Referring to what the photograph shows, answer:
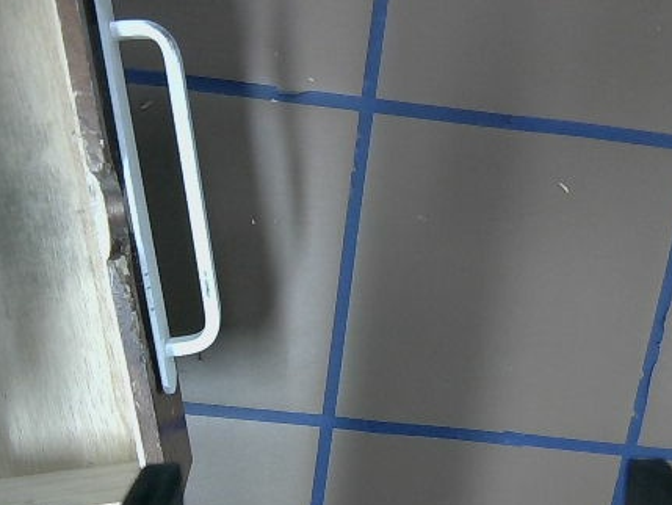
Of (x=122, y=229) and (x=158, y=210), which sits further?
(x=158, y=210)

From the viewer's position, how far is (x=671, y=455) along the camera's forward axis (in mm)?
565

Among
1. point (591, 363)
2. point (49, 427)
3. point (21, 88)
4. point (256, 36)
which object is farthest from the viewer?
point (591, 363)

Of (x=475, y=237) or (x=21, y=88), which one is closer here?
(x=21, y=88)

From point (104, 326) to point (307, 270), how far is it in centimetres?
16.5

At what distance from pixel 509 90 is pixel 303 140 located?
0.147m

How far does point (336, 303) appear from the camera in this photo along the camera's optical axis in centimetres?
53.7

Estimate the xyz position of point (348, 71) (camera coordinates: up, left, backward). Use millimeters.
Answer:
(123, -9, -507)

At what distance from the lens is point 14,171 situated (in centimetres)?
39.7

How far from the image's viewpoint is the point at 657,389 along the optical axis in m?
0.555

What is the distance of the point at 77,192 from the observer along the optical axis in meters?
0.399

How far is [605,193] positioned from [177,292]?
316 mm

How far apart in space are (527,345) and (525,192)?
11.5cm

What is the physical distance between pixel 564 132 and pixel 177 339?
0.305 m

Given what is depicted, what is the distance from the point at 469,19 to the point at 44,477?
394mm

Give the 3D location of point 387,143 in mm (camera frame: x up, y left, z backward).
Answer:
(76, -36, -516)

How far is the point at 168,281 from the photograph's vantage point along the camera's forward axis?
531 millimetres

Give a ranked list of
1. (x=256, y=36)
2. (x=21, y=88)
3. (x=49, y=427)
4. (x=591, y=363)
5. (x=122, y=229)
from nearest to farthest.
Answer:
(x=122, y=229) < (x=21, y=88) < (x=49, y=427) < (x=256, y=36) < (x=591, y=363)

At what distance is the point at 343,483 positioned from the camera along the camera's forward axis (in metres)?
0.563

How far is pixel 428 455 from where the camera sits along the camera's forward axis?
1.840 ft

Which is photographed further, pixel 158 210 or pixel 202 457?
pixel 202 457

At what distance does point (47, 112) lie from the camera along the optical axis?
1.288ft

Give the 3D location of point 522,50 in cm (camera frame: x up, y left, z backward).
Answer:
(13.7, -12.7, -50.6)
